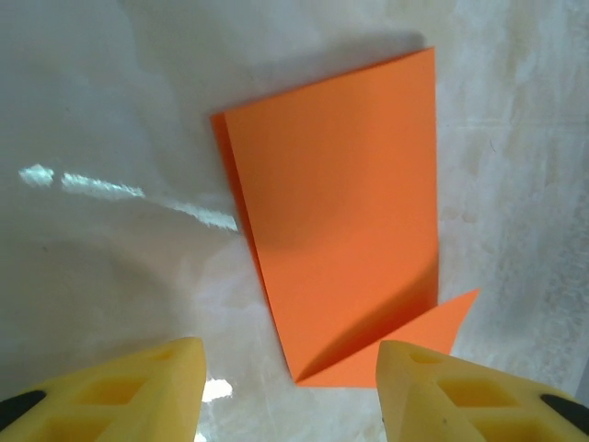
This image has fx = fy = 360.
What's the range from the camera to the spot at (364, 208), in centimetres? approx. 13.8 cm
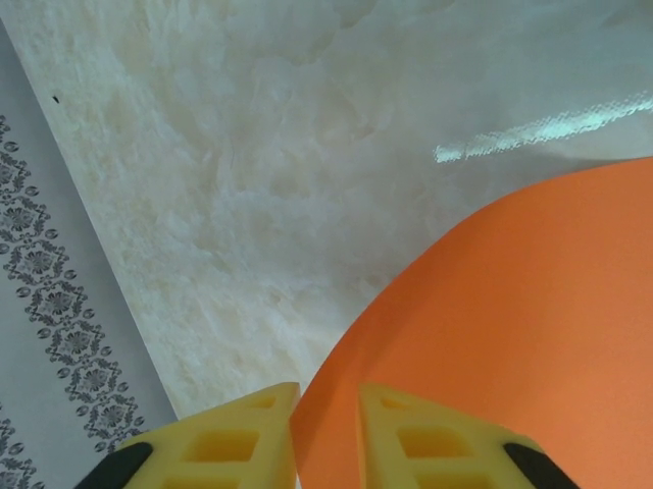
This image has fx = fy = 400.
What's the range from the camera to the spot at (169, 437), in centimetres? approx. 6.6 cm
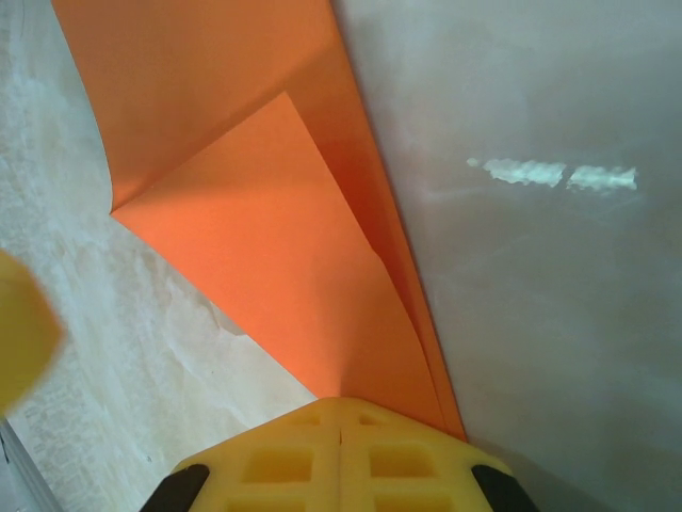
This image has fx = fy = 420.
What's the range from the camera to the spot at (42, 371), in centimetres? approx. 5.9 cm
